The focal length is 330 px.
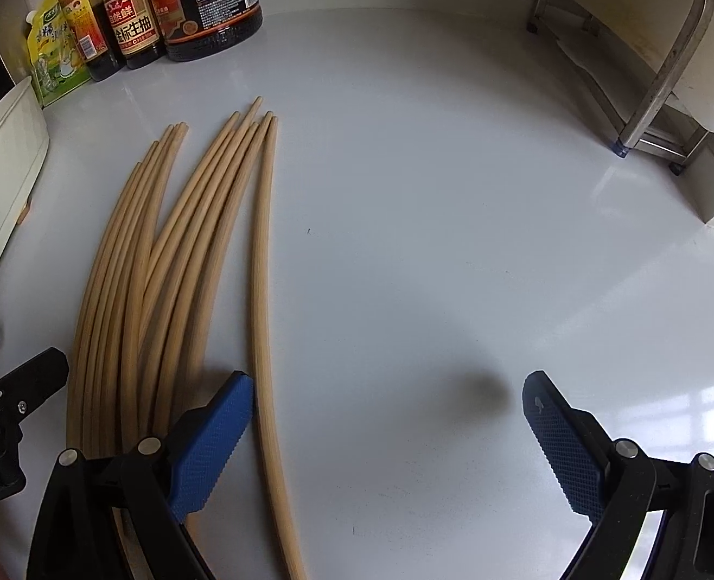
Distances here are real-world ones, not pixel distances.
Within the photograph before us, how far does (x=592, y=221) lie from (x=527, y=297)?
69 mm

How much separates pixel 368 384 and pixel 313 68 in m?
0.214

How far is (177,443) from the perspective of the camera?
7.0 centimetres

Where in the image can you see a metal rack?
[637, 46]

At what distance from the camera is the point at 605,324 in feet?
0.395

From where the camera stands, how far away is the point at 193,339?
0.120 meters

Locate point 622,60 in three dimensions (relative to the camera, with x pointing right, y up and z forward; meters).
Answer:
(0.251, 0.229, 0.187)

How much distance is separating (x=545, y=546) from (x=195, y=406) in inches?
5.80

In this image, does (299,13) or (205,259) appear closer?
(205,259)

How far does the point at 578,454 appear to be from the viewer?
62 mm

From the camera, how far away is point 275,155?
164mm

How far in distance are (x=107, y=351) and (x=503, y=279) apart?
175 millimetres

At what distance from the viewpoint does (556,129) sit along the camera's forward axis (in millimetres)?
172

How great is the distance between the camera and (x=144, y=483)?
0.053 m

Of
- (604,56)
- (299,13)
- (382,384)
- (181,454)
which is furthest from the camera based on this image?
(299,13)

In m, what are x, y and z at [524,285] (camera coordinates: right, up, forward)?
(0.071, 0.002, 0.130)

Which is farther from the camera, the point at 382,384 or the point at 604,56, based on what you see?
the point at 604,56

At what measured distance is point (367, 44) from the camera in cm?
21.6
